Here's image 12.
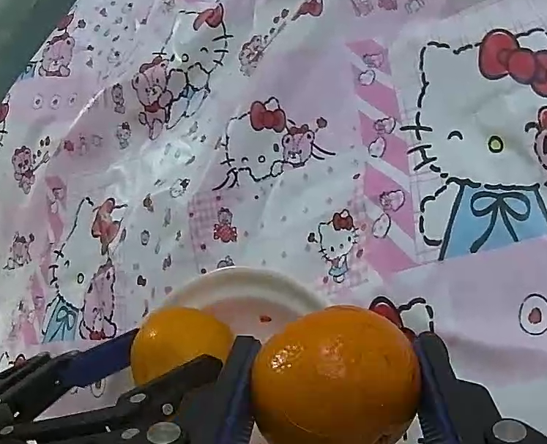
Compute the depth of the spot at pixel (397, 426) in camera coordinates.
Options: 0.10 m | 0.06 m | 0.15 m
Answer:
0.10 m
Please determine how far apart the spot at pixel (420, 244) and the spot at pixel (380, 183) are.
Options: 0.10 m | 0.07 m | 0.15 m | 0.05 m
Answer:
0.05 m
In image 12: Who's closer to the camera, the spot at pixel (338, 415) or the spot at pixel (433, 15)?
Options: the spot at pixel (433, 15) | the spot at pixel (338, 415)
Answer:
the spot at pixel (338, 415)
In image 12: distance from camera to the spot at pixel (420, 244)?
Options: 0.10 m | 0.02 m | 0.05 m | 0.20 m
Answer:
0.20 m
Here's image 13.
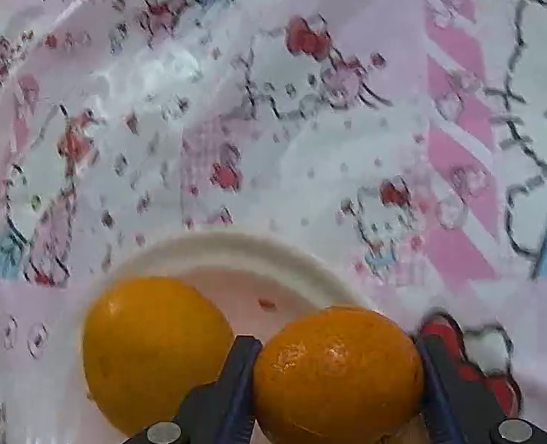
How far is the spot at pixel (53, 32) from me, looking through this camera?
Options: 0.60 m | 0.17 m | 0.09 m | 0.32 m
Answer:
0.32 m
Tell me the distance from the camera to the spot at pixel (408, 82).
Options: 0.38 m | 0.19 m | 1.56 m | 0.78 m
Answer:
0.19 m
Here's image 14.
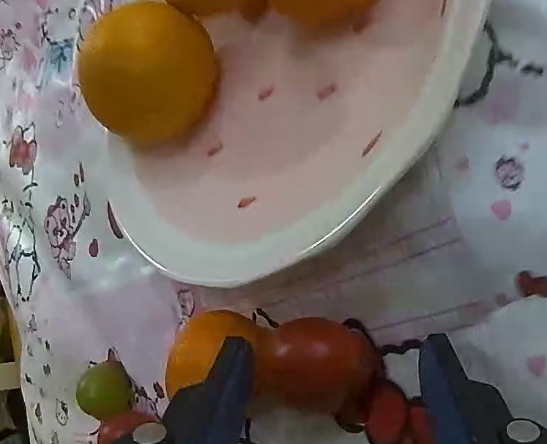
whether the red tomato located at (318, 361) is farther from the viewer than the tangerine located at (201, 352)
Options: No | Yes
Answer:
No
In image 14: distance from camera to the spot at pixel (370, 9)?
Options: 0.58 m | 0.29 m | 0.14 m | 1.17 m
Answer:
0.14 m
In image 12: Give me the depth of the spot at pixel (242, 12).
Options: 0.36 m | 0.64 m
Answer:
0.36 m
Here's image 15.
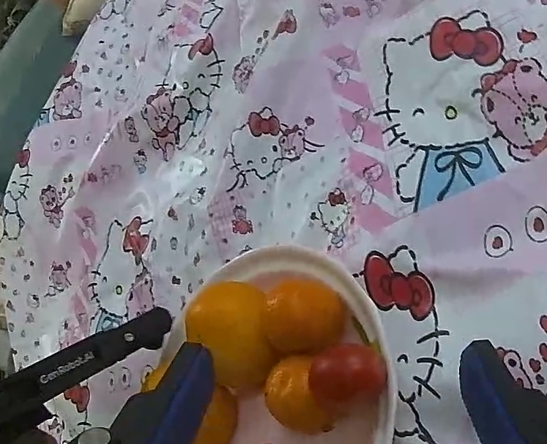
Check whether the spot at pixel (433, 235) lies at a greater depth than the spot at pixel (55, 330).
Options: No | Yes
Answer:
No
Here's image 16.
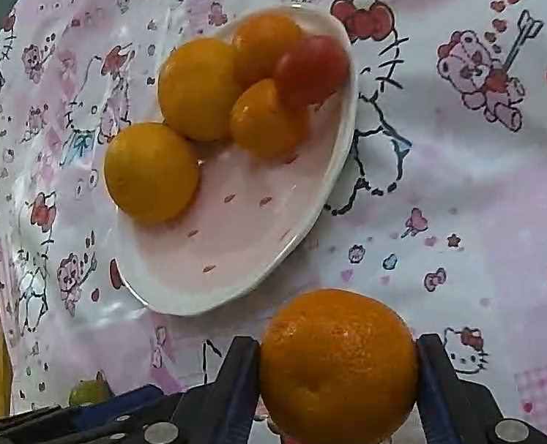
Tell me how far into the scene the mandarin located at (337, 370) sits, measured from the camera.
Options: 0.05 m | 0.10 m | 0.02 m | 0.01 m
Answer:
0.10 m
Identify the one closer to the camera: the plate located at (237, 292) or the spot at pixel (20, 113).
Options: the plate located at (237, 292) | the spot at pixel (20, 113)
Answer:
the plate located at (237, 292)
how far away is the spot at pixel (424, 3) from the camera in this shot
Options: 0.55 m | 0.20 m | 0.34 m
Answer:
0.20 m
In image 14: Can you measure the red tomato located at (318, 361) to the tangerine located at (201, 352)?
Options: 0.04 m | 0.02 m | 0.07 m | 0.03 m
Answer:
0.04 m
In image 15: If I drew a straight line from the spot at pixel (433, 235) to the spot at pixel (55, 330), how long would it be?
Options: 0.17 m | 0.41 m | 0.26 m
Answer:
0.41 m
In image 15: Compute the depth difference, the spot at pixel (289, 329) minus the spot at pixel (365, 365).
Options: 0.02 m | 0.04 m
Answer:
0.04 m
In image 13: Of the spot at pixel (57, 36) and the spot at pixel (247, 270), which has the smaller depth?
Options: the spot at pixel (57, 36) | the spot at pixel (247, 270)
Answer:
the spot at pixel (247, 270)
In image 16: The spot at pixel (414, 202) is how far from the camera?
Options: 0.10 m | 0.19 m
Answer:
0.19 m
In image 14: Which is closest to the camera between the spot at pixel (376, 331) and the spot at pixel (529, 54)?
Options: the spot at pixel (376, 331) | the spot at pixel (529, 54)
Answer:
the spot at pixel (529, 54)
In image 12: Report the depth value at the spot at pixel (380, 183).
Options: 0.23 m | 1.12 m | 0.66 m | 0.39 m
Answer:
0.23 m
